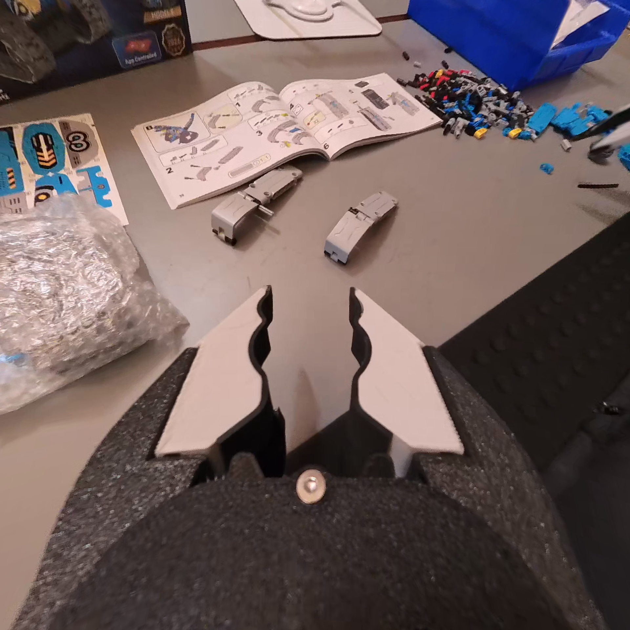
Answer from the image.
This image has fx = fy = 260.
Operator: Need depth of the sticker sheet located at column 51, row 160 from the camera.
Robot: I'd estimate 10.2 inches.
Operator: Need depth of the bubble-wrap bag located at column 64, row 293 from the camera.
Robot: I'd estimate 6.3 inches.
Operator: Need depth of the surface at column 500, row 167 from the camera.
Robot: I'd estimate 13.3 inches.
Operator: Need depth of the surface at column 349, row 436 from the camera.
Robot: I'd estimate 6.8 inches.
Operator: Need depth of the printed box located at column 85, row 37 from the camera.
Robot: I'd estimate 11.1 inches.
Operator: Need depth of the blue bin located at column 518, row 34 from the camera.
Robot: I'd estimate 14.9 inches.
Operator: Quick one: depth of the open instruction booklet located at column 283, row 133?
Robot: It's roughly 11.1 inches from the lens.
Operator: What's the depth of the black perforated mat located at column 545, row 341 in this frame?
Robot: Roughly 8.5 inches.
